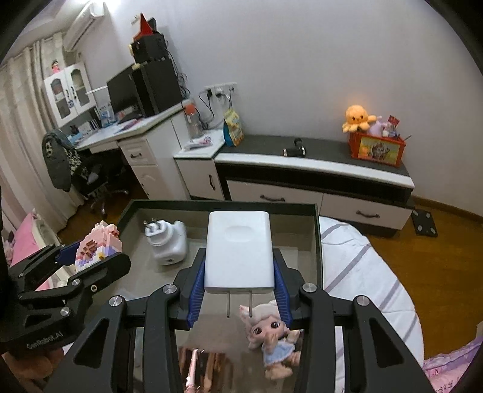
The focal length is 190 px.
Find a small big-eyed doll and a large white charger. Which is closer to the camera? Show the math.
Small big-eyed doll: at (265, 329), depth ~ 13.4 cm
Large white charger: at (238, 262), depth ~ 10.0 cm
Compare the depths: 10.0 < 13.4
Closer to the camera: large white charger
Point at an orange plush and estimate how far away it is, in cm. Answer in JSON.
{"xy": [358, 118], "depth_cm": 74.6}
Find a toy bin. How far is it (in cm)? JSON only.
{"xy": [385, 150], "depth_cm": 74.8}
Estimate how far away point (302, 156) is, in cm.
94.7
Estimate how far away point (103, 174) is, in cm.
142.8
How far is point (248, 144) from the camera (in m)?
1.149
